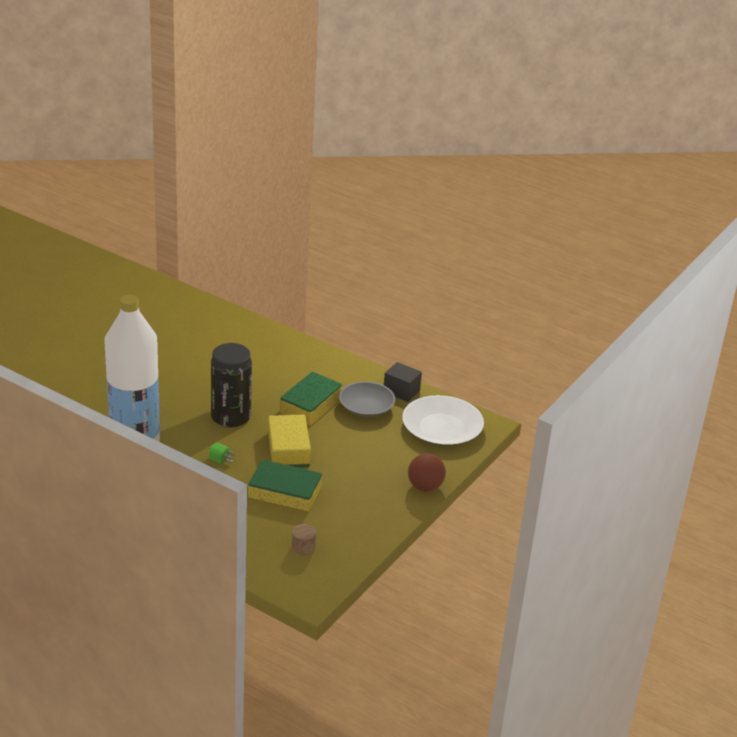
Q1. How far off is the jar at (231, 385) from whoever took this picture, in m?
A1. The camera sees the jar at (231, 385) at a depth of 2.56 metres.

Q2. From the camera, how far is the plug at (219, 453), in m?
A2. The plug at (219, 453) lies at roughly 2.51 metres from the camera.

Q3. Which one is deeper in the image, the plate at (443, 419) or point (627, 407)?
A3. Between point (627, 407) and the plate at (443, 419), the more distant from the lens is the plate at (443, 419).

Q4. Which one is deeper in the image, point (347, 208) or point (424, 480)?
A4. Depth comparison of point (424, 480) and point (347, 208): the farther is point (347, 208).

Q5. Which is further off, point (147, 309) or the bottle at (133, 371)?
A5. Between point (147, 309) and the bottle at (133, 371), the greater distance from the camera belongs to point (147, 309).

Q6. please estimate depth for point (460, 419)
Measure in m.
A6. The z-distance from the camera to point (460, 419) is 2.68 metres.

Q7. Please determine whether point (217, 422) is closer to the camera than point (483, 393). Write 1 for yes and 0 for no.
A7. 1

